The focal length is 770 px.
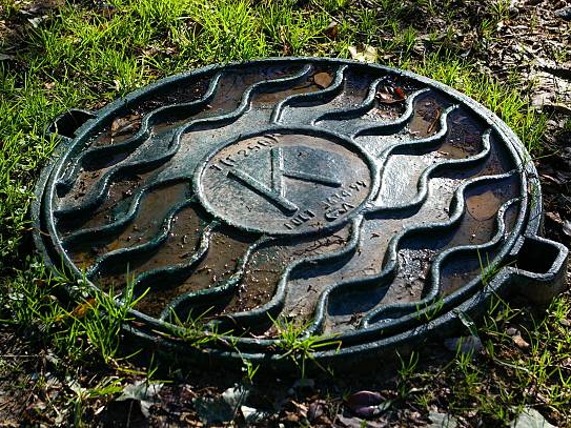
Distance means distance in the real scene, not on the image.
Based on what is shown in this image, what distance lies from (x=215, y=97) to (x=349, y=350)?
1.52 metres

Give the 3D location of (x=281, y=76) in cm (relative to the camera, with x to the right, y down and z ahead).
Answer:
(-2, -65, 359)

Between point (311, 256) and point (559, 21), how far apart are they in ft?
8.20

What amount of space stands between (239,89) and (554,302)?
165 cm

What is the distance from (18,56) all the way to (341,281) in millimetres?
2276

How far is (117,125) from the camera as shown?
333 centimetres

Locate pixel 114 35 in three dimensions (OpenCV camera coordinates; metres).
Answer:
(-0.90, -0.94, 4.01)

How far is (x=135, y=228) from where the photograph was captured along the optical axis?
283 centimetres

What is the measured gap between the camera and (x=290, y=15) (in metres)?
4.16

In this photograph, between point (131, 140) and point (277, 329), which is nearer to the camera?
point (277, 329)

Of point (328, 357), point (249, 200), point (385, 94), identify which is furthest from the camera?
point (385, 94)

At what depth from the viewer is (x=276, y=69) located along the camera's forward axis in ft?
12.0

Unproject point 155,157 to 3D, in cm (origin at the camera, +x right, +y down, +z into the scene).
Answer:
(-53, -23, 310)

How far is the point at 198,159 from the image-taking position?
3.07 meters

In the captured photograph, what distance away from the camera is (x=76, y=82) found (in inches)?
148

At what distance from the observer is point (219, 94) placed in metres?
3.48

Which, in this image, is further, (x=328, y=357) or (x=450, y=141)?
(x=450, y=141)

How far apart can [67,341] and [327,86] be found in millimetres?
1665

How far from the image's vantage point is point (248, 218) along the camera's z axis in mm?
2809

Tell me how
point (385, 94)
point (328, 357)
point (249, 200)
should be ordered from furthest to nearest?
point (385, 94)
point (249, 200)
point (328, 357)

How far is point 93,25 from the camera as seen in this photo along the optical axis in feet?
13.4

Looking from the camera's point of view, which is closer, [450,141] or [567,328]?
[567,328]

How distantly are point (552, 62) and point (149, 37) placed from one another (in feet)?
6.93
